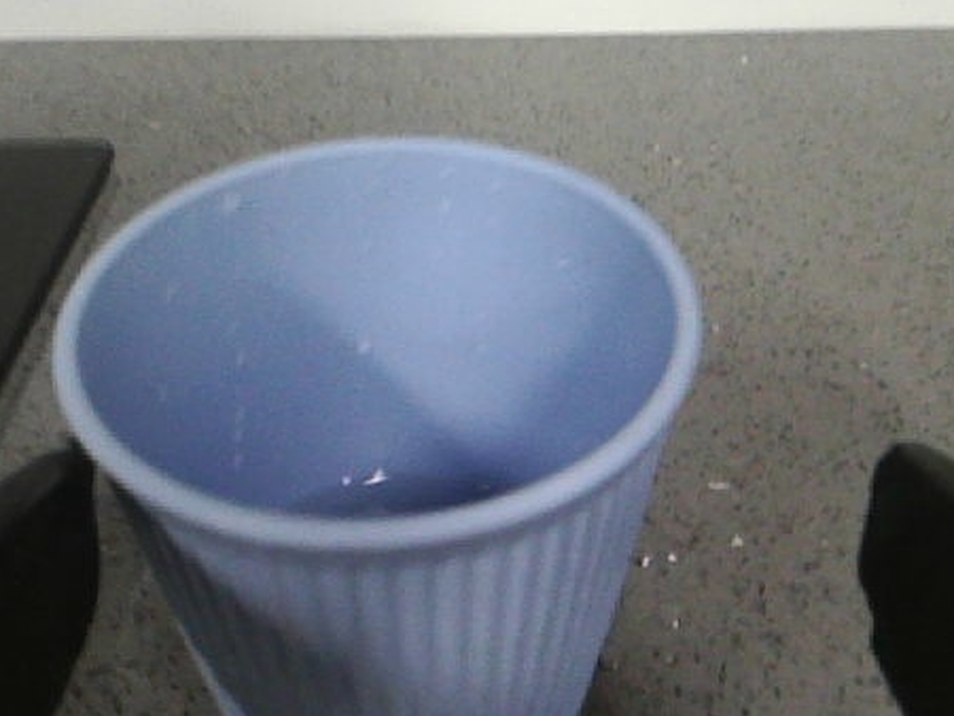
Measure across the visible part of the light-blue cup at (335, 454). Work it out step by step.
Real span ≈ 6.6 cm
Edges: (92, 454), (658, 454)
Span in the image = 658 - 92 = 566 px
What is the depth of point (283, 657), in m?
0.124
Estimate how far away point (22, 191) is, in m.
0.350
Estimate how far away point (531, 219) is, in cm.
17.2
